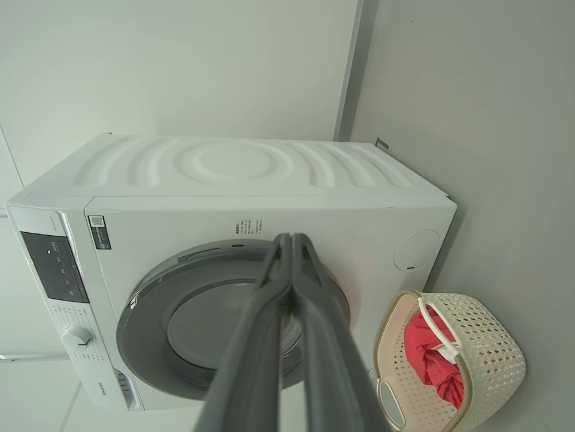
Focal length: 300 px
1. Depth to the surface at 333,54, please.
32.2 in
2. Depth to the surface at 214,29, please.
29.1 in
3. Depth to the surface at 191,41, please.
29.2 in
4. Depth to the surface at 198,47, please.
29.6 in
5. Depth to the surface at 167,90, please.
31.1 in
6. Depth to the surface at 96,225, please.
14.3 in
7. Where along the depth axis is the surface at 254,42, counting from the camera?
30.3 in
8. What is the Euclidean distance between the surface at 191,41 and the surface at 333,54?
15.1 in
